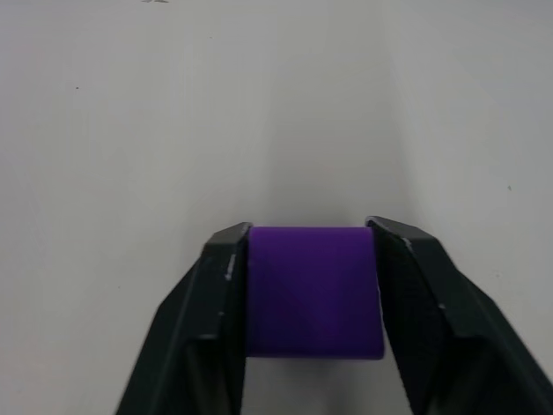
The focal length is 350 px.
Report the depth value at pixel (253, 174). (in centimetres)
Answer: 11.8
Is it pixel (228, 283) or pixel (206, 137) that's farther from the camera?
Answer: pixel (206, 137)
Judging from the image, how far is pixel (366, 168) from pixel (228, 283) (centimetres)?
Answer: 7.1
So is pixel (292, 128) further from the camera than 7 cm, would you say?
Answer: Yes.
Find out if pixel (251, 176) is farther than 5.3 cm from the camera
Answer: Yes.
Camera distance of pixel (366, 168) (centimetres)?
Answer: 11.7
